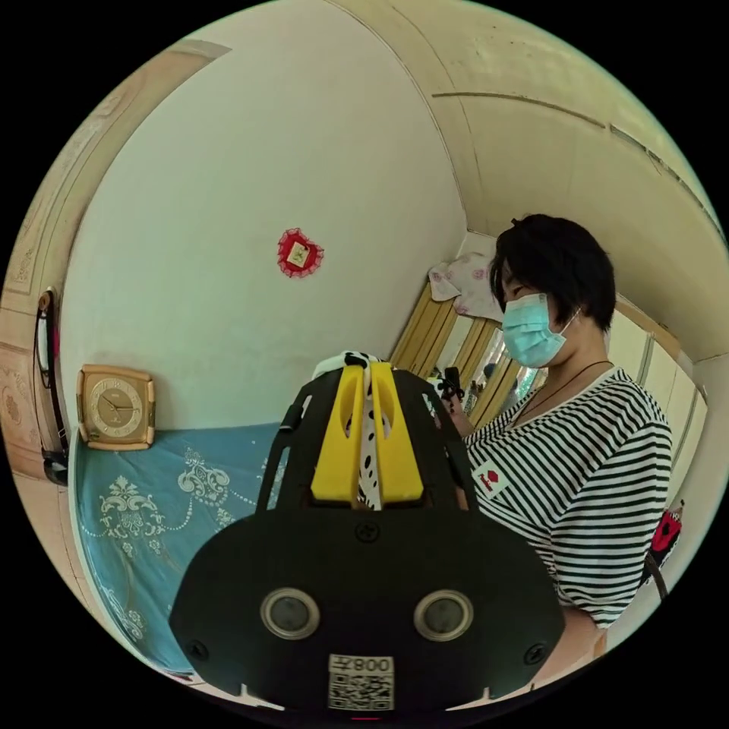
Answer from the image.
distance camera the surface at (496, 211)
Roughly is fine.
163 centimeters
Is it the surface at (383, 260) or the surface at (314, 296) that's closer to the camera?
the surface at (314, 296)
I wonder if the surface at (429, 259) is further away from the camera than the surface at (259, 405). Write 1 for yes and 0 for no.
1
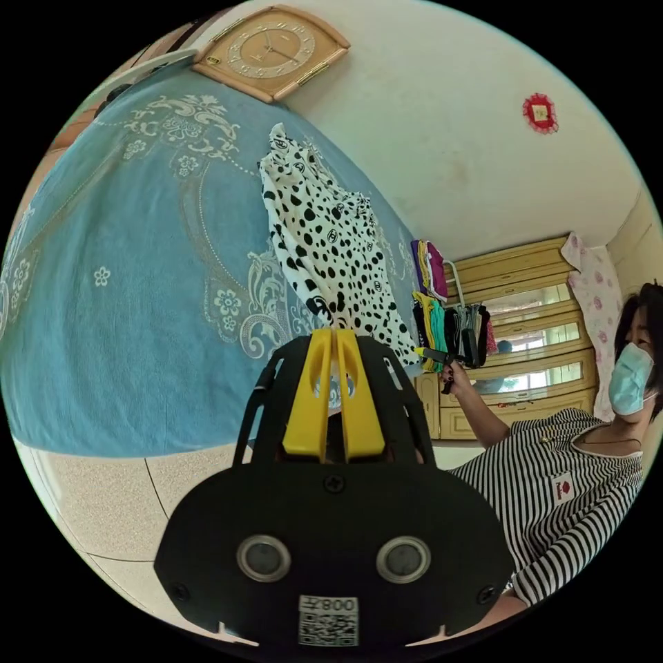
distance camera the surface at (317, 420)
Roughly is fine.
7 centimeters
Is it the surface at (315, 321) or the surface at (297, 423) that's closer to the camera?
the surface at (297, 423)
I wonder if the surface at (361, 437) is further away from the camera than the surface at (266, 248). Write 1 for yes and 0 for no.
0
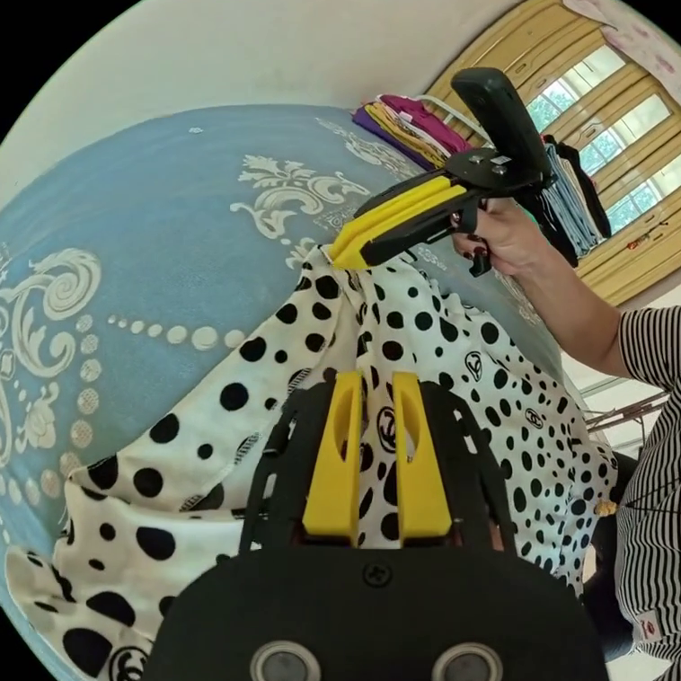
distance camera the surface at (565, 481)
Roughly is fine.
20 centimeters
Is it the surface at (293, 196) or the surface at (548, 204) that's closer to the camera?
the surface at (293, 196)
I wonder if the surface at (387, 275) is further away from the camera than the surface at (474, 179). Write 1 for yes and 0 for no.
1
